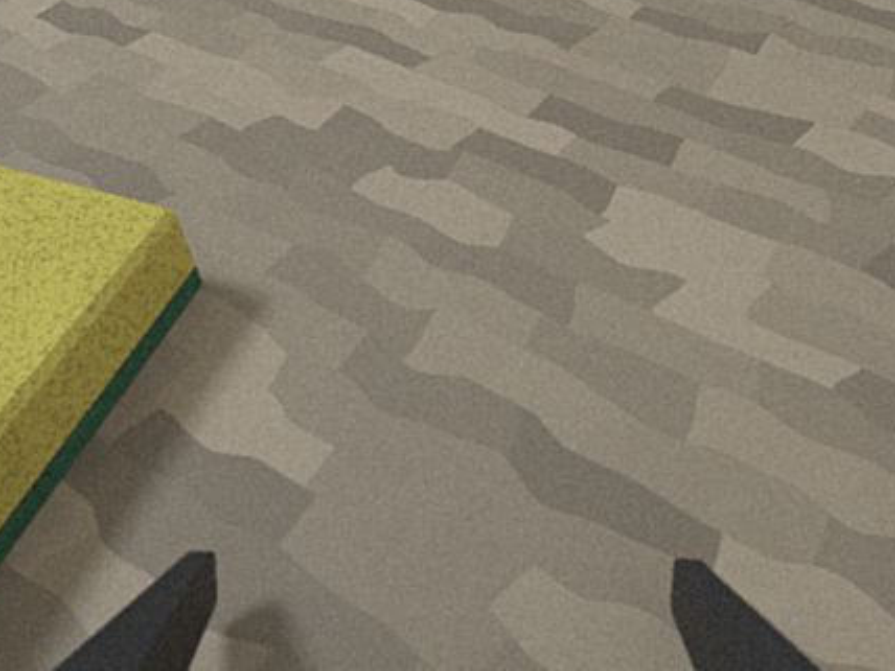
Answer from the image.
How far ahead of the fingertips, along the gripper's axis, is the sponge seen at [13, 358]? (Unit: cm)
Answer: 1.8cm
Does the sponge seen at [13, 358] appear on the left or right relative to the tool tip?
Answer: left
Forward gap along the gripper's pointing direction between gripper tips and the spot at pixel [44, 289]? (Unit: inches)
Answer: 1.3in
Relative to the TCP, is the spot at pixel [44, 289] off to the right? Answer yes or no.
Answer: no
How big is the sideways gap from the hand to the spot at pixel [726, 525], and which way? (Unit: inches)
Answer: 2.1in to the right
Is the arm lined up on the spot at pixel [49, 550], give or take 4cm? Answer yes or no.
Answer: no
